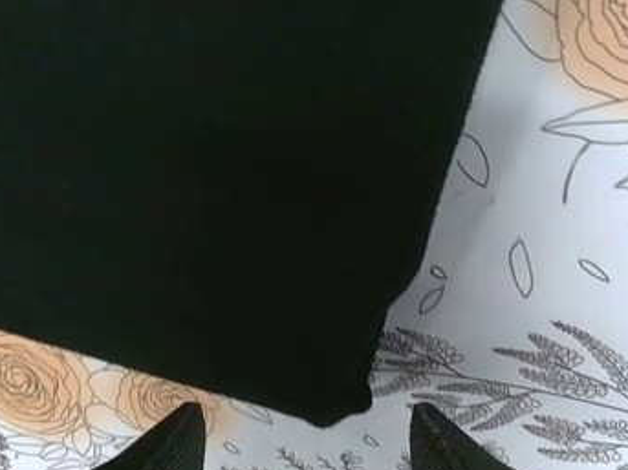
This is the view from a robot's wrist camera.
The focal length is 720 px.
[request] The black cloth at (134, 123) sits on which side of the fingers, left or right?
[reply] left
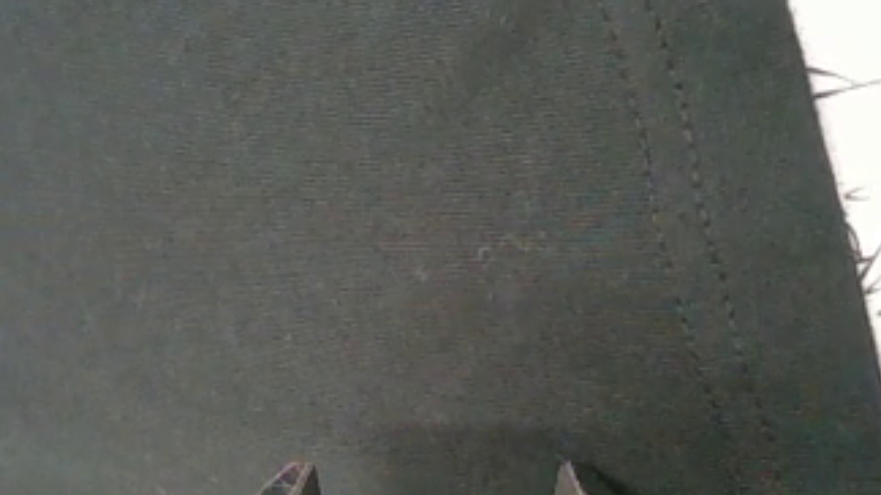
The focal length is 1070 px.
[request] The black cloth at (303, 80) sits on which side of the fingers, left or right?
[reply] left
